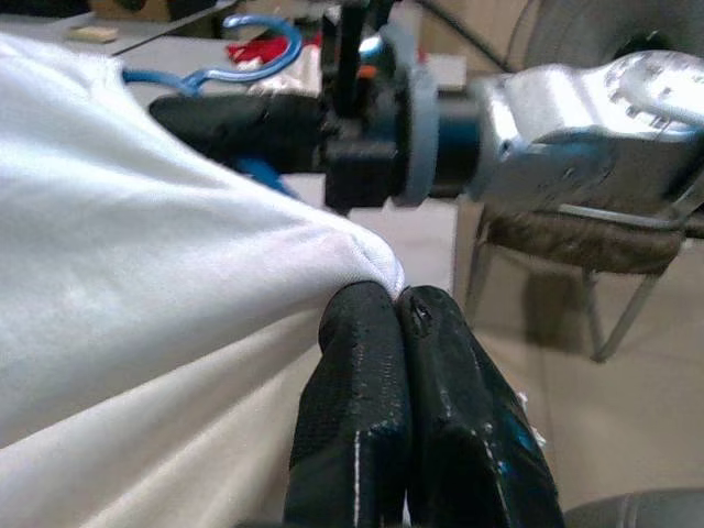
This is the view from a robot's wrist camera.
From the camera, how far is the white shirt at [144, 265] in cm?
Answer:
8.9 centimetres
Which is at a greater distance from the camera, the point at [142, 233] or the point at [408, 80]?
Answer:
The point at [408, 80]
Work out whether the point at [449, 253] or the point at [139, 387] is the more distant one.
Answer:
The point at [449, 253]
